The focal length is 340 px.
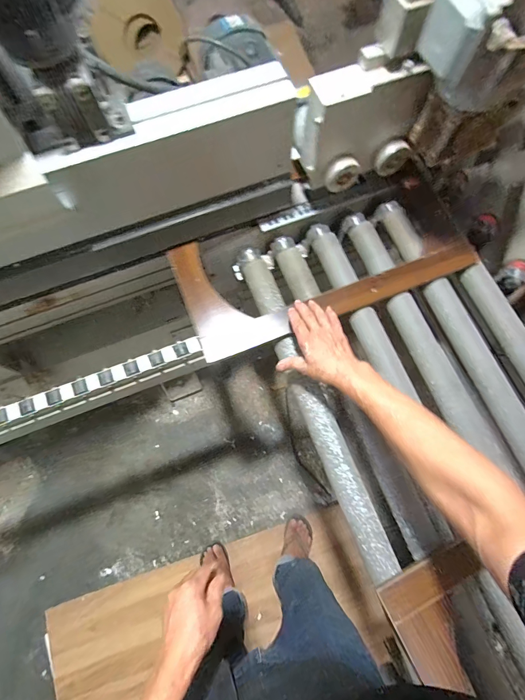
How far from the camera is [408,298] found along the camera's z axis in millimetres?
689

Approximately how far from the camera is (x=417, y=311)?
2.231 feet

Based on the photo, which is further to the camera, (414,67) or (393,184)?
(393,184)

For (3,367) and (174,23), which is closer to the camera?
(3,367)

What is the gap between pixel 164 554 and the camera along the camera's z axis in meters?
1.36

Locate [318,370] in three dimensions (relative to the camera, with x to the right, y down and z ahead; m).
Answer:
(0.089, 0.033, 0.548)

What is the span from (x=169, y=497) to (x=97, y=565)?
363 millimetres

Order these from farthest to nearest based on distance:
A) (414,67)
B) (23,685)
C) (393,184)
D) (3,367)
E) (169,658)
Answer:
(23,685) > (3,367) > (393,184) > (414,67) > (169,658)

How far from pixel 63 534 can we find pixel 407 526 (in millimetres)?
1400

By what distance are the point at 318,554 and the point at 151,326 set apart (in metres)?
1.02

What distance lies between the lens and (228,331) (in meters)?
0.67

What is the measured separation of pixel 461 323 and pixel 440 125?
354mm

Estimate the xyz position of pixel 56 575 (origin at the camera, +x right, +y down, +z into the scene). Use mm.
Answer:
(-811, 887, 1352)

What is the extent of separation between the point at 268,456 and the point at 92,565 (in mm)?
806

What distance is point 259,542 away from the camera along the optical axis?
1.28 meters

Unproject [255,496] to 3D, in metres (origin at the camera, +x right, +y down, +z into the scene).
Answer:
(-0.030, 0.612, 1.429)

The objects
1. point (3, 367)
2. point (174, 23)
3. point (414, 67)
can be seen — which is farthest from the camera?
point (174, 23)

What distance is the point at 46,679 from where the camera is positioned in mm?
1241

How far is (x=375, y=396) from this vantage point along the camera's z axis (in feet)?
1.55

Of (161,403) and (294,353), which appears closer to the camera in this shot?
(294,353)

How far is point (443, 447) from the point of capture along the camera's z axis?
402 millimetres

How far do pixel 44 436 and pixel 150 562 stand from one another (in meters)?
0.69

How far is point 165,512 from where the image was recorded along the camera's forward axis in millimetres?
1411
